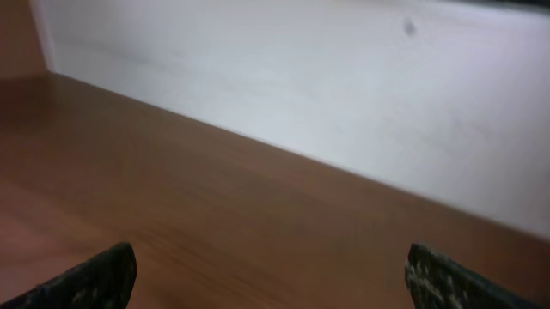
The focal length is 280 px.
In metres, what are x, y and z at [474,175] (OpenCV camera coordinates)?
(0.437, 0.048, 0.598)

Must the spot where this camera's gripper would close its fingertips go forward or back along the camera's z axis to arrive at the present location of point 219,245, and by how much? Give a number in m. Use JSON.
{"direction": "forward", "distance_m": 0.333}

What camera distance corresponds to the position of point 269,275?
1.301ft

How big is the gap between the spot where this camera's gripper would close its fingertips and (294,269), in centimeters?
34.6

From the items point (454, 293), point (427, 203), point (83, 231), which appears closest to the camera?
point (454, 293)

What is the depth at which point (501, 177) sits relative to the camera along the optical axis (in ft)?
1.902

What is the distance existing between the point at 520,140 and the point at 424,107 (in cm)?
18.5

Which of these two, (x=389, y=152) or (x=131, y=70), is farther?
(x=131, y=70)

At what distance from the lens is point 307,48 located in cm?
62.4

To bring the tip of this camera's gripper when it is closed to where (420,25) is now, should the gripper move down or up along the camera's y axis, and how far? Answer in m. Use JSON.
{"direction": "up", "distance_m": 0.281}

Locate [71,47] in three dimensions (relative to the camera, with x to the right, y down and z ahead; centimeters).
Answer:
(-64.9, -34.3, 89.2)

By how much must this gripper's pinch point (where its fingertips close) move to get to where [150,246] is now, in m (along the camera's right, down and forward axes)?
(-0.177, 0.101, 0.308)

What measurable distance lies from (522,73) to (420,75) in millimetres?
165

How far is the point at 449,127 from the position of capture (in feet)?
1.899

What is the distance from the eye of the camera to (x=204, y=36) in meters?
0.705

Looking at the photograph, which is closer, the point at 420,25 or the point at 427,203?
the point at 420,25

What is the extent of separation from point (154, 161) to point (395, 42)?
0.554 m

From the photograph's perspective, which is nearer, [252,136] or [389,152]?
[389,152]

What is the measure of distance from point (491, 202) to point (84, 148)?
2.912 feet

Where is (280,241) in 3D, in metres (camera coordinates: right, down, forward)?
(0.013, 0.144, 0.456)

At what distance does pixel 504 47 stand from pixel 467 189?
296 mm

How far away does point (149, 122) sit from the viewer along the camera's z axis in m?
0.747

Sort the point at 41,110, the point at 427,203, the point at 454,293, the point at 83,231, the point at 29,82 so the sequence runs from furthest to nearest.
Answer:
the point at 29,82
the point at 41,110
the point at 427,203
the point at 83,231
the point at 454,293

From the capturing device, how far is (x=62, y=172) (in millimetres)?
513

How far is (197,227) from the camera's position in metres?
0.452

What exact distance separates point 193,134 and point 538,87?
2.388 ft

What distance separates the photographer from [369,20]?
558 millimetres
